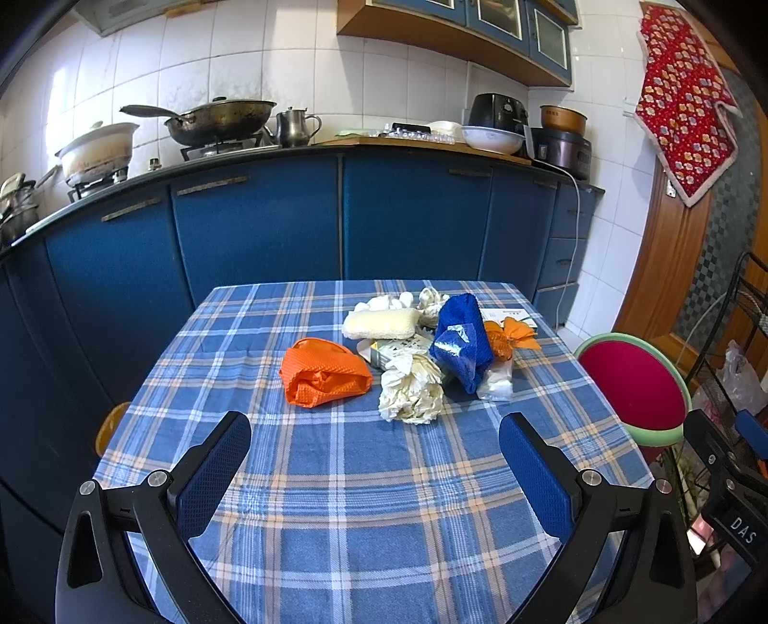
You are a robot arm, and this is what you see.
[request] Which direction would be a mistaken instruction for sliding from the pale sponge at (366,323) over to the wok at (222,120) in this image, right or left?
A. left
B. right
[reply] B
[request] Suppose a robot must pull the wok at (222,120), not push it, so it lines up with the image centre. Which side of the wok at (222,120) should the gripper hold, left or right?
A. right
B. left
[reply] A
